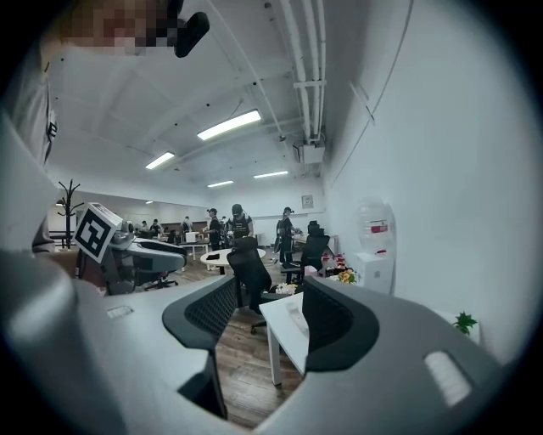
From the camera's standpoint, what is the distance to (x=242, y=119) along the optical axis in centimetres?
170.7

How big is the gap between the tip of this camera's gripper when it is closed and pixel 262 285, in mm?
1369

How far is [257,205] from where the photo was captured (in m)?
5.69

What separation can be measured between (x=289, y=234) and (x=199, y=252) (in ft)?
11.82

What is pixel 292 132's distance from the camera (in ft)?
8.79

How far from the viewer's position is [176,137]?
2.73m

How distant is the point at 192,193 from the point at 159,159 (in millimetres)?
3086

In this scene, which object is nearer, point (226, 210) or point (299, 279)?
point (299, 279)

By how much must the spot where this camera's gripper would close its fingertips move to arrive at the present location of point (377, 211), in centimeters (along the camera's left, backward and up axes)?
(-93.4, -79.8, 7.4)

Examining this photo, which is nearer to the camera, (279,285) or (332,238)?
(279,285)

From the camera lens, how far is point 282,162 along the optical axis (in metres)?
4.48

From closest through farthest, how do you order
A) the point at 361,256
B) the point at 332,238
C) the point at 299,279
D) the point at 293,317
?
the point at 293,317
the point at 361,256
the point at 299,279
the point at 332,238

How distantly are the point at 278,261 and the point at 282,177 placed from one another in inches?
137.69

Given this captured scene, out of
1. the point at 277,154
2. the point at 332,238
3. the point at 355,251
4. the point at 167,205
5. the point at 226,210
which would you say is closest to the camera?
the point at 355,251

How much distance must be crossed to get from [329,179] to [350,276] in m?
3.48

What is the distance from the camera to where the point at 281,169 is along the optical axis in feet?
15.94

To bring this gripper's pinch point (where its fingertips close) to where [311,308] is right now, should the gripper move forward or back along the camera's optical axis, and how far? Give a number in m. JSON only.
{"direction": "back", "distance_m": 0.028}

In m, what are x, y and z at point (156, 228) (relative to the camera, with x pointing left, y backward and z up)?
(4.316, -4.003, -0.558)

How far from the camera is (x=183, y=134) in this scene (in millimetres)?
2701

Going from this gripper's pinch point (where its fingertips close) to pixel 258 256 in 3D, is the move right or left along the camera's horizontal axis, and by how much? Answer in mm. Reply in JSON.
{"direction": "left", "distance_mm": 124}

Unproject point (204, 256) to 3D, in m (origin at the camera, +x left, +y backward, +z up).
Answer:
(0.980, -1.772, -0.642)

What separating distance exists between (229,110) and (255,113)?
3.801 ft

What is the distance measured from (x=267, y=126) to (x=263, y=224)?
3.95 meters

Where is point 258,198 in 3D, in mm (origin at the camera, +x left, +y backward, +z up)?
(477, -5672, 677)

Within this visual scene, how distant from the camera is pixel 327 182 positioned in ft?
12.54

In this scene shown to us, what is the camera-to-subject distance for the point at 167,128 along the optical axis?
2.35 meters

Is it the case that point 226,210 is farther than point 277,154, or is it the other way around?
point 226,210
